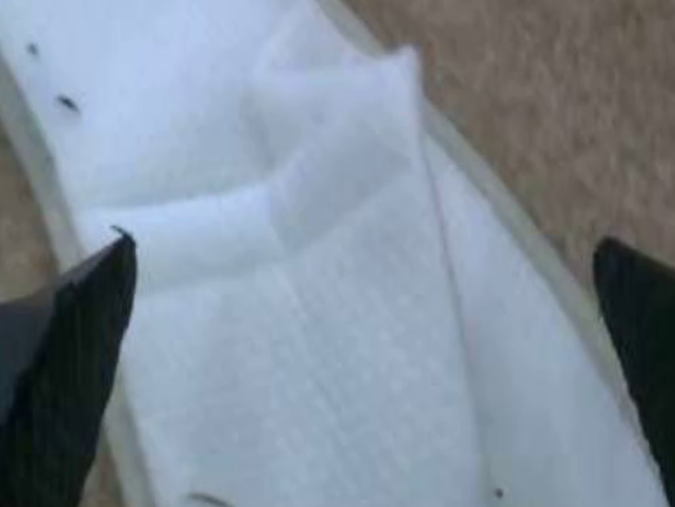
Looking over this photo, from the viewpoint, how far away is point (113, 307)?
0.399 ft

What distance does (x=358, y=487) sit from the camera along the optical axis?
14.6cm

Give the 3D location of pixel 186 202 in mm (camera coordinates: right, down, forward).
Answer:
(-38, -10, 169)

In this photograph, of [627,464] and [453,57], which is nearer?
[627,464]

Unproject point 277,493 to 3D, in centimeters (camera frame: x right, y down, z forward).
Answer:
(-1.3, 3.9, 14.6)

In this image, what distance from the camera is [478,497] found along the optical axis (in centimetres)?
14.5

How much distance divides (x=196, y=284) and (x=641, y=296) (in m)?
0.097

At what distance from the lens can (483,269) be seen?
16.1 cm

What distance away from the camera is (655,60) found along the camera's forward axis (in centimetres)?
17.7

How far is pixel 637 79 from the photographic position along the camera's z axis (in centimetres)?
17.5

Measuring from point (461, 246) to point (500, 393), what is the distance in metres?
0.027

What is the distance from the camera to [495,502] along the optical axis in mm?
145

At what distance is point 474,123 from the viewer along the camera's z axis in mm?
173

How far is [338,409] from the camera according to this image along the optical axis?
151mm

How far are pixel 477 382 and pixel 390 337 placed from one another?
0.068 ft

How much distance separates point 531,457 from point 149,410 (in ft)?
0.279

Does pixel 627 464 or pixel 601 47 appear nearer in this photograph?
pixel 627 464

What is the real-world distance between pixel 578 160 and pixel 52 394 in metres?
0.128

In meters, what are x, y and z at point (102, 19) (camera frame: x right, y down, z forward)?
(-0.065, -0.048, 0.185)

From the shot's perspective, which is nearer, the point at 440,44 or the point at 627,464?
the point at 627,464

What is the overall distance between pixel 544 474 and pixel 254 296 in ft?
0.234
